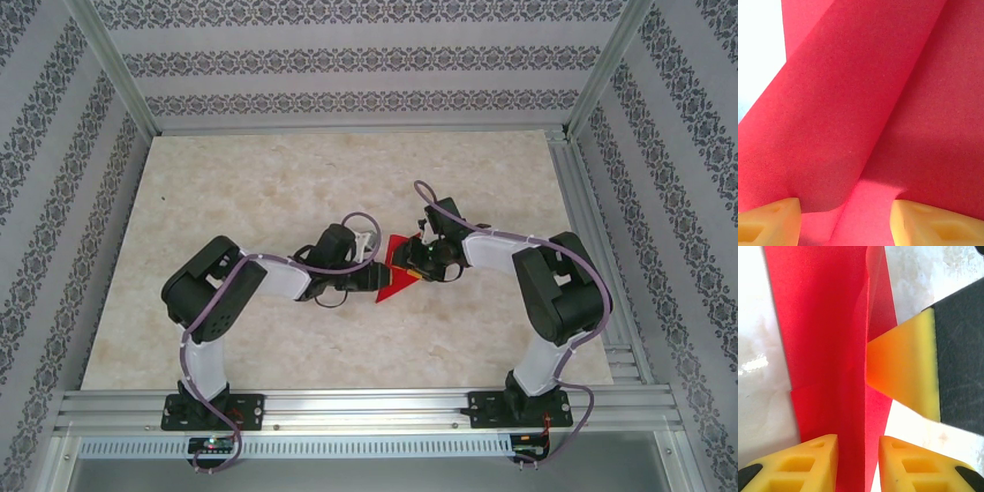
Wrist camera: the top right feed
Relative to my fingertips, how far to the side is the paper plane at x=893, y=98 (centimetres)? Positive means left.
-1.5
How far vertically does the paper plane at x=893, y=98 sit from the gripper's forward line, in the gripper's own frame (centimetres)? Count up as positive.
+4.6
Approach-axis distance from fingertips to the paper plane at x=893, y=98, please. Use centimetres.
0.6
